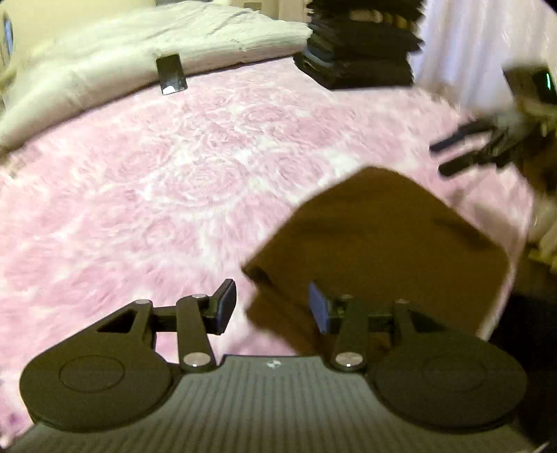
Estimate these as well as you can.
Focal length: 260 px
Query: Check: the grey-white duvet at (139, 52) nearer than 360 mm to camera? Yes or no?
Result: no
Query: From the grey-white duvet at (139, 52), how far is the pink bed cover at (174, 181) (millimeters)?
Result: 582 mm
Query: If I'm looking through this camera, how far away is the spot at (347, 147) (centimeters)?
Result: 44.8 cm
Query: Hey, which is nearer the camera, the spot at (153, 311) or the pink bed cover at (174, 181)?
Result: the spot at (153, 311)
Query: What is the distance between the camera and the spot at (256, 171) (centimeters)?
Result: 39.1 cm
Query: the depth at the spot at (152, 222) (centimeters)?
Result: 31.7 cm
